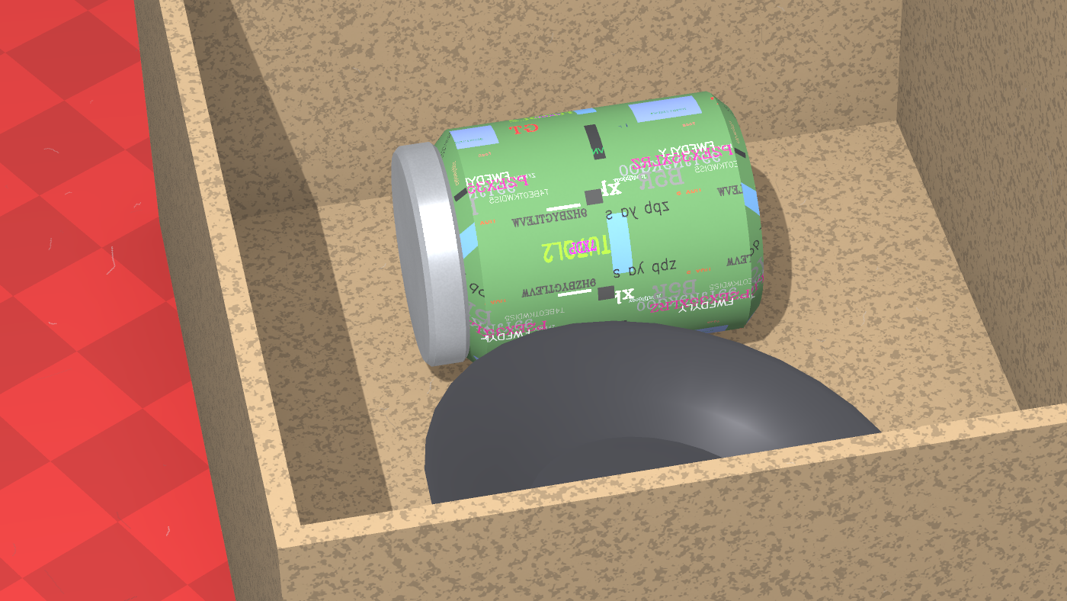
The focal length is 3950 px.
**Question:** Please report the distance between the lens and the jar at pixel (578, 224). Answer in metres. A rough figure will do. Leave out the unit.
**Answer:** 1.4

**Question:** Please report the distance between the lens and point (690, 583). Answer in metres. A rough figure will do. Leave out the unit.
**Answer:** 1.1

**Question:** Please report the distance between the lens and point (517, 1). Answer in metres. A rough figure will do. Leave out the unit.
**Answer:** 1.5

